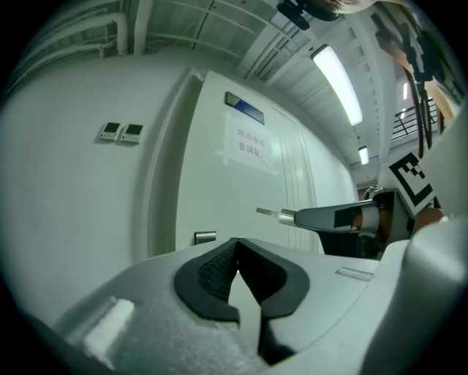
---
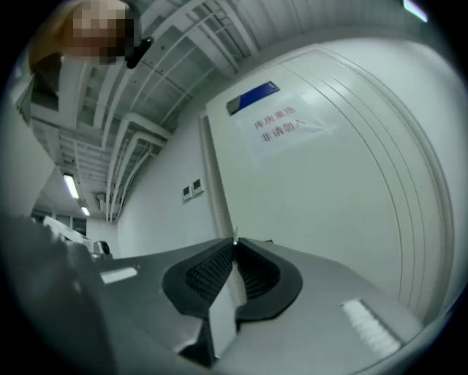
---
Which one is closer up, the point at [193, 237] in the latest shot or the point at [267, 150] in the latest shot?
point at [267, 150] in the latest shot
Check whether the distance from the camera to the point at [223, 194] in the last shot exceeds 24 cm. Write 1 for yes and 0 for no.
1
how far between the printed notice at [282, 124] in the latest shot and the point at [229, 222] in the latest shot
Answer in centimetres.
45.5
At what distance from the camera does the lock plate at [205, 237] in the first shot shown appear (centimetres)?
31.3
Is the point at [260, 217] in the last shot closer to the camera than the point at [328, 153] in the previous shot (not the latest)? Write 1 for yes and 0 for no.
1
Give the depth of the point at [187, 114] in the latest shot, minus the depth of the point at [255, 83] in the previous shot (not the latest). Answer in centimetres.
13.4
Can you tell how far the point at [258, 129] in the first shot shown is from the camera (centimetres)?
57.3
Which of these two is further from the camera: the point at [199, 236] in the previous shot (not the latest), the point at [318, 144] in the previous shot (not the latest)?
point at [318, 144] in the previous shot (not the latest)
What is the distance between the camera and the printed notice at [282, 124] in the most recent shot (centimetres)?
37.9
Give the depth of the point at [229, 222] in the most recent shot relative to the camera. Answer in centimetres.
45.8
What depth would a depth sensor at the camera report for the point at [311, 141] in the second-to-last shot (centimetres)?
106.3
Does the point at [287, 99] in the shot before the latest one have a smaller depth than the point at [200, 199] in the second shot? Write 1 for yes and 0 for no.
0
